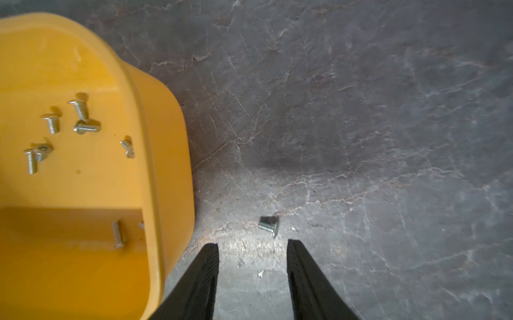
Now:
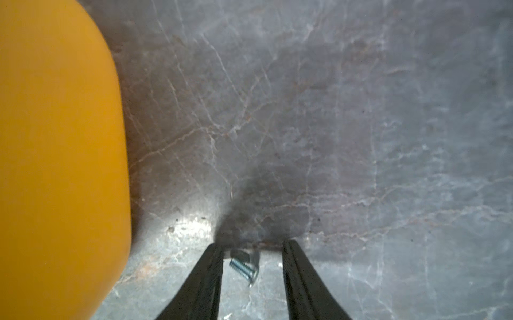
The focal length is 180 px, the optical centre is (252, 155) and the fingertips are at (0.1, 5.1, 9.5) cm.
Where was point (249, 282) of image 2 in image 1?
[274, 241]
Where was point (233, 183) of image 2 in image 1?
[253, 173]
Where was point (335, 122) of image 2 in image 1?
[313, 125]
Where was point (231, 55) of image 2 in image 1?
[244, 97]
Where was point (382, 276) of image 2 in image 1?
[370, 231]
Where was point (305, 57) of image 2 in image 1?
[287, 90]
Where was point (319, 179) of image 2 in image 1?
[309, 163]
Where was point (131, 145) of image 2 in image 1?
[191, 157]
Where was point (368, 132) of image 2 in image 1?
[336, 128]
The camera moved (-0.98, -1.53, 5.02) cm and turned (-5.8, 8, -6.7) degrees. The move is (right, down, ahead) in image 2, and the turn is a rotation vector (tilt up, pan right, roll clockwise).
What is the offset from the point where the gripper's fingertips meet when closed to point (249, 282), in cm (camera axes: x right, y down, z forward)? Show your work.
Match in image 1: (274, 241)
Lens distortion: small
Without the rotation = (274, 241) rotated by (5.8, -8, 6.7) degrees = (240, 220)
Disparity in y = 220 - 282 = -62 px
Pixels from centre = 220 - 155 = 65 px
Depth = (focal length × move down - pixels from centre × move ahead) / disparity = (180 × (-1.53) - 65 × 5.02) / (-62) = (-275.4 - 326.3) / (-62) = -601.7 / (-62) = 9.7 cm
Right of the camera ≈ -0.2 cm
Down from the camera ≈ 6.4 cm
Offset = (right, down, depth) - fingertips = (-0.2, 6.4, 9.7) - (0.1, 5.1, 9.5) = (-0.3, 1.3, 0.2) cm
Would the fingertips close on that exact spot? maybe
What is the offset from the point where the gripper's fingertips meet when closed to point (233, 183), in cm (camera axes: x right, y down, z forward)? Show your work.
Match in image 1: (253, 173)
Lens distortion: small
Without the rotation = (253, 173) rotated by (5.8, -8, 6.7) degrees = (227, 153)
Disparity in y = 153 - 183 = -30 px
Pixels from centre = 153 - 155 = -2 px
Depth = (focal length × move down - pixels from centre × move ahead) / disparity = (180 × (-1.53) - (-2) × 5.02) / (-30) = (-275.4 - (-10.04)) / (-30) = -265.36 / (-30) = 8.8 cm
Right of the camera = (x - centre x) × depth / focal length = (233 - 252) × 8.8 / 180 = -0.9 cm
Down from the camera = (y - centre y) × depth / focal length = (183 - 155) × 8.8 / 180 = 1.4 cm
Offset = (right, down, depth) - fingertips = (-0.9, 1.4, 8.8) - (0.1, 5.1, 9.5) = (-1.0, -3.7, -0.7) cm
Would the fingertips close on that exact spot? no
